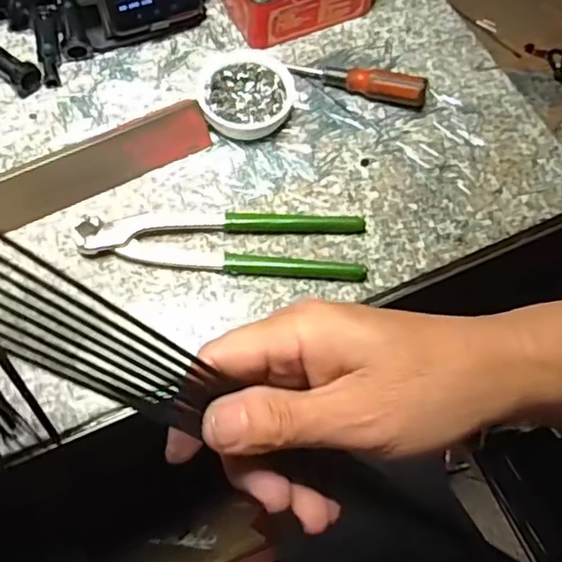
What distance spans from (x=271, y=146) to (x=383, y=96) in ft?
0.327

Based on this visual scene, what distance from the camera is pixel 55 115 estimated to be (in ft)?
1.600

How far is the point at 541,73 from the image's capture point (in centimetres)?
56.9

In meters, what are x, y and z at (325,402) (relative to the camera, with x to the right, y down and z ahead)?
(0.015, 0.042, 0.221)

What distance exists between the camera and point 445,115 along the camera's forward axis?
0.512m

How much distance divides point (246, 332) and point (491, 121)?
1.193 feet

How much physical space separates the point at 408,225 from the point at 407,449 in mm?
270

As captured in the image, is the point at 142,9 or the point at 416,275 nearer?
the point at 416,275

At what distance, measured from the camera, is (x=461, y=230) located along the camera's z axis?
0.467 meters

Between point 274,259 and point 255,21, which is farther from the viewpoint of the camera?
point 255,21

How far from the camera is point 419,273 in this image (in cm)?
45.2

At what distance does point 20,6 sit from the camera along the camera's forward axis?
502 mm

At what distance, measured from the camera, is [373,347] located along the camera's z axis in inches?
8.81

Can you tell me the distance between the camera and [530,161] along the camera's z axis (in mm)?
497

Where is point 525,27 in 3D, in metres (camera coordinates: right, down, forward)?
(0.229, -0.238, 0.595)

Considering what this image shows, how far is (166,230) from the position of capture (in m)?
0.449

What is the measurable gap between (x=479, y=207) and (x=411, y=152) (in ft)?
0.221

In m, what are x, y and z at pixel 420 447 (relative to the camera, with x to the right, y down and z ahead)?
(0.048, 0.058, 0.221)

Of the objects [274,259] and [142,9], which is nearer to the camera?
[274,259]

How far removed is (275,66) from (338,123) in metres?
0.067

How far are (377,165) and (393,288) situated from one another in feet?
0.338
